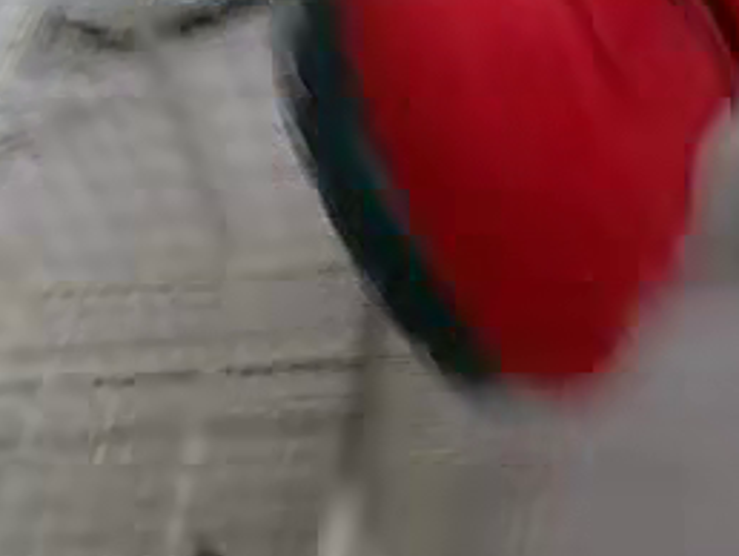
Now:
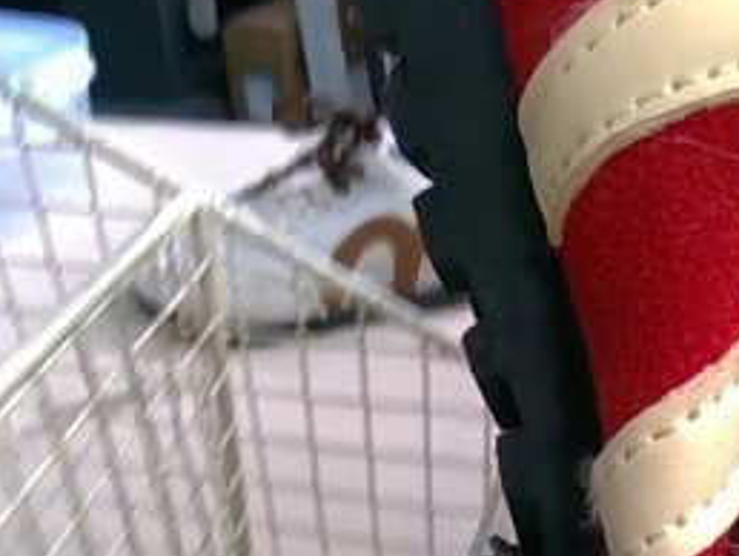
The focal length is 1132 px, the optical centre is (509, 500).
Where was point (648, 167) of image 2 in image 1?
out of view
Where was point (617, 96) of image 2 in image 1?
out of view
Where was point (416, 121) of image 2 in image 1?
out of view
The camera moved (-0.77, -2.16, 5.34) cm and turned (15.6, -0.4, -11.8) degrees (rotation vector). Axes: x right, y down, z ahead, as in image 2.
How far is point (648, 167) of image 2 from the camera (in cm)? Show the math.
In image 1: out of view, so can't triangulate
Estimated depth ≈ 7.8 cm
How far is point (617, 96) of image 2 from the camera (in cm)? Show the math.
In image 1: out of view, so can't triangulate
Estimated depth ≈ 7.8 cm
